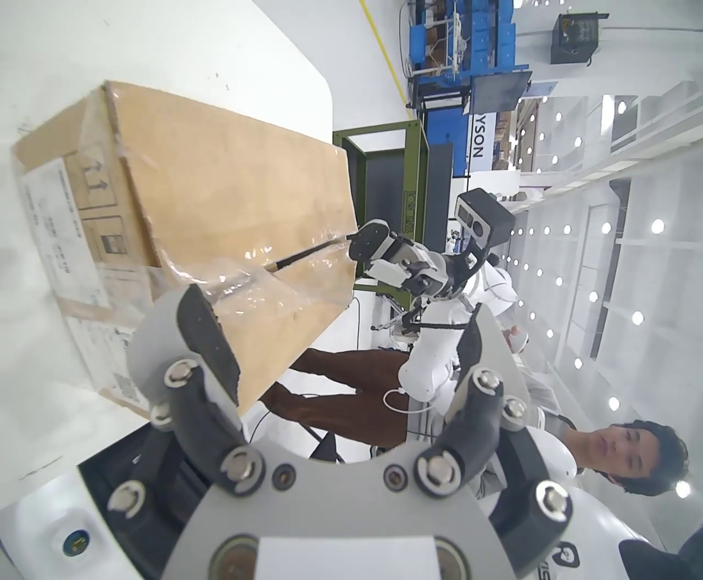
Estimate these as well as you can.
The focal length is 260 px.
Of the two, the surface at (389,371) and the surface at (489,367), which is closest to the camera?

It's the surface at (489,367).

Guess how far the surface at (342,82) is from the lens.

83.7 inches.

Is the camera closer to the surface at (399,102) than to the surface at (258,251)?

no

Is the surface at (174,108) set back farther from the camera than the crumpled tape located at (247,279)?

no

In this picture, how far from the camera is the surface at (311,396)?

Estimated at 46.1 inches.

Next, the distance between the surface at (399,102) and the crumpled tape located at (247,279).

About 194.6 inches, straight-line.

